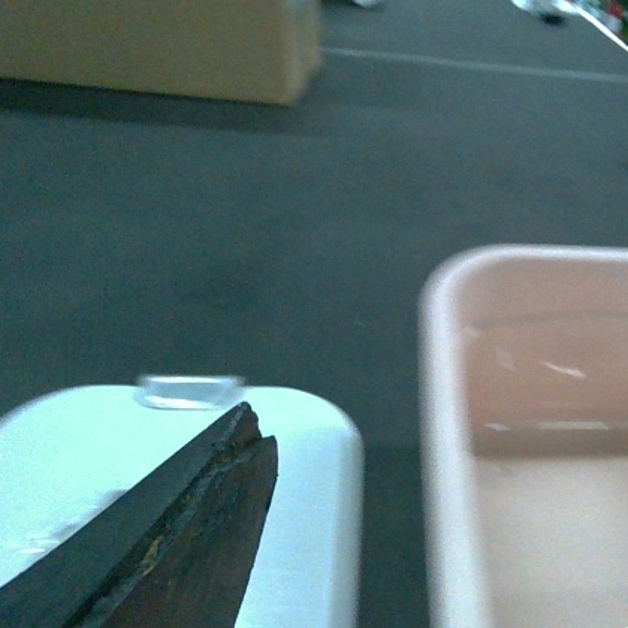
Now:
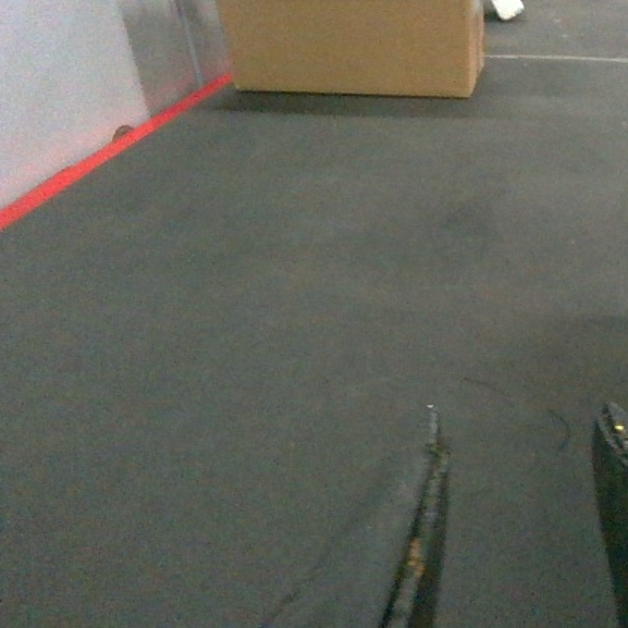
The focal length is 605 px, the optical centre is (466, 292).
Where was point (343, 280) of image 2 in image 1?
[32, 389]
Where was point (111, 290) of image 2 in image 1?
out of view
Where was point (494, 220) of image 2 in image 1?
[270, 288]
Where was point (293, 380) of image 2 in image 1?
out of view
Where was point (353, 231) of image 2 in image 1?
[77, 303]
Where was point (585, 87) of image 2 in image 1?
[428, 99]
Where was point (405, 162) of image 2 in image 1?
[183, 195]
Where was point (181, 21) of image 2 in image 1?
out of view
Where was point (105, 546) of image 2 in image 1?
out of view
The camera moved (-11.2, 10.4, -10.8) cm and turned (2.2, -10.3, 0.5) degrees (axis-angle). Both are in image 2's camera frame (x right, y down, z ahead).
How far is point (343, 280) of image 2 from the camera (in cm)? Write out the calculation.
In image 1: (32, 389)
Lens distortion: small
Without the rotation = (32, 389) rotated by (-2.2, 10.3, -0.5) degrees = (178, 405)
Parallax in x = 178 - 343 = -165 px
Pixels from centre = 178 - 466 = -288 px
Depth = (focal length * move right - pixels from centre * move ahead) / parallax = (605 * (-11.2) - (-288) * (-10.8)) / (-165) = (-6776 - 3110.4) / (-165) = -9886.4 / (-165) = 59.9 cm
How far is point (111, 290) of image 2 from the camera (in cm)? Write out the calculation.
In image 1: out of view, so can't triangulate
Estimated depth ~ 58.2 cm
